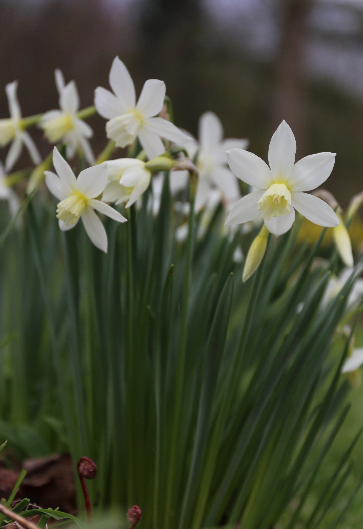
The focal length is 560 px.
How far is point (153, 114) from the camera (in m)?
0.315
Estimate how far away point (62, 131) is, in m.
0.383
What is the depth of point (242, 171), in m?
0.276
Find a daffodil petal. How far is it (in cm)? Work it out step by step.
Location: (282, 152)
Edges: (280, 179), (284, 119)
Apparent span = sqrt((284 - 280)**2 + (179 - 119)**2) = 60 px
Real span ~ 2.9 cm
Depth = focal length * real span / apparent span = 560 * 2.9 / 60 = 27.1 cm
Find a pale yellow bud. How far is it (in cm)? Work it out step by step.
Location: (255, 253)
Edges: (244, 282), (266, 227)
Apparent span = sqrt((266 - 244)**2 + (282 - 227)**2) = 59 px
Real span ~ 3.1 cm
Depth = focal length * real span / apparent span = 560 * 3.1 / 59 = 29.4 cm
